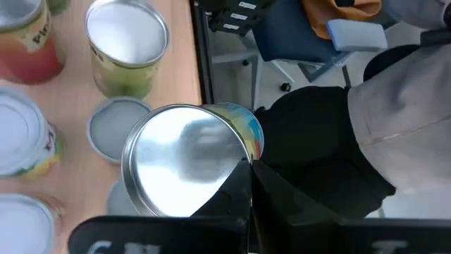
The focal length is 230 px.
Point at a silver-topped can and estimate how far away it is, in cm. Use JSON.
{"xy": [127, 32], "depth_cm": 19.0}
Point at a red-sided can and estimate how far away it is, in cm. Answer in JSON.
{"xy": [32, 56], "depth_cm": 19.4}
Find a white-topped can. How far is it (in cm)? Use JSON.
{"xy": [30, 144], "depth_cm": 16.1}
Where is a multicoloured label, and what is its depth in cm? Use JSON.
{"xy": [122, 80], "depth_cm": 21.6}
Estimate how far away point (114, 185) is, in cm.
22.0
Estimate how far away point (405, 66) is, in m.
0.604
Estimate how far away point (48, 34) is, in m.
0.196
